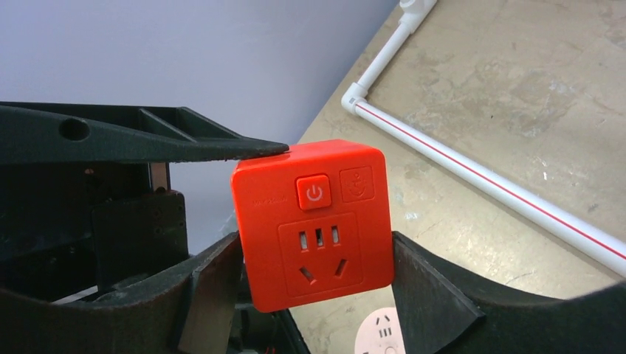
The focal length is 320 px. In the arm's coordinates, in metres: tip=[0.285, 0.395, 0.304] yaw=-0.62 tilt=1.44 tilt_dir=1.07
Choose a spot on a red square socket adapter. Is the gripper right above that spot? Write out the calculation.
Red square socket adapter: at (309, 192)
Where the gripper would land: (503, 319)
Gap right in the image ≈ 0.025 m, after correcting for the viewing angle (in raw pixels, the point is left of the landing spot)
Gap up in the image ≈ 0.002 m
Image right, in the arm's axes = (cos(yaw), sin(yaw)) = (cos(-0.62), sin(-0.62)) = (0.814, -0.581)
Image up, in the arm's axes = (-sin(yaw), cos(yaw)) = (0.581, 0.814)
Move = gap right × image right + gap up × image up = 0.025 × (0.814, -0.581) + 0.002 × (0.581, 0.814) = (0.022, -0.013) m
Target = tip + move = (0.285, 0.395) + (0.022, -0.013) = (0.307, 0.382) m
Distance to move = √(0.022² + (-0.013)²) = 0.026 m
Lined up (within 0.02 m)? 0.026 ≥ 0.02, so no
